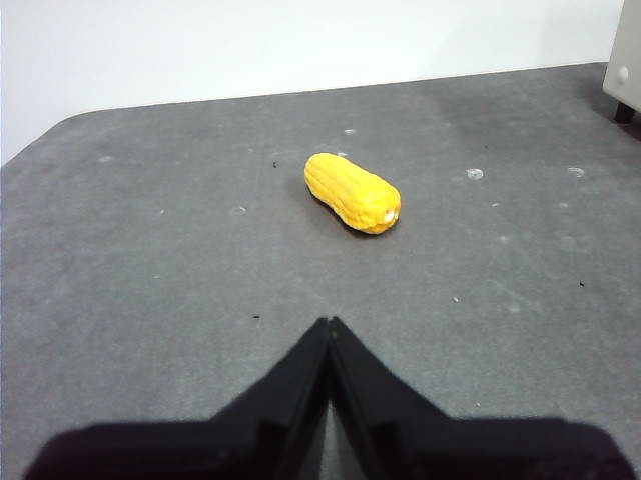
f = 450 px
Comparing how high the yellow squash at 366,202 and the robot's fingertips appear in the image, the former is higher.
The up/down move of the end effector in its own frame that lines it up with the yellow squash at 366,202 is 24 millimeters down.
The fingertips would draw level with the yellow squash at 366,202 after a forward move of 233 millimeters.
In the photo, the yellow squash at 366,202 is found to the right of the gripper.
